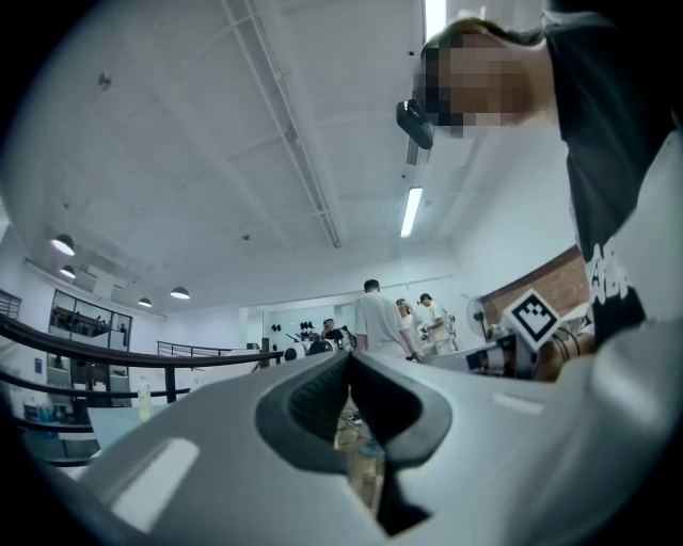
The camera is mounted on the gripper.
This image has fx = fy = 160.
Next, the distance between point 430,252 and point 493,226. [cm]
~176.5 centimetres.

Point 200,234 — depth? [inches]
~124.9 inches.

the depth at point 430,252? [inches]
~163.5 inches.

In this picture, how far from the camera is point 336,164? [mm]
~2360 millimetres.

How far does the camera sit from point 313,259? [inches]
~169.4 inches.

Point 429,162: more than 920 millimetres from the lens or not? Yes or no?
Yes.

